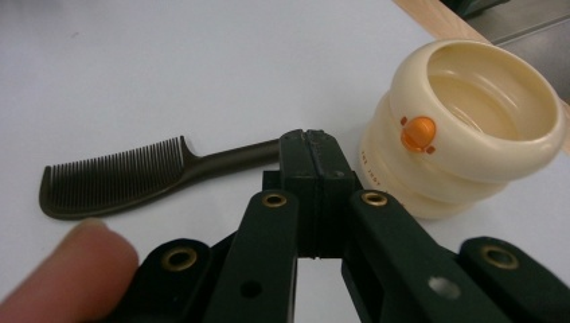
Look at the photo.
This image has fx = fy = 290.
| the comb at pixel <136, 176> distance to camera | 22.1 cm |
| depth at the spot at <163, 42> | 29.9 cm |
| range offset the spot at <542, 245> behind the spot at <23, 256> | 4.1 cm |
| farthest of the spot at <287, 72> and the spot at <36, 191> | The spot at <287, 72> |
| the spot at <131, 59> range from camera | 28.3 cm |
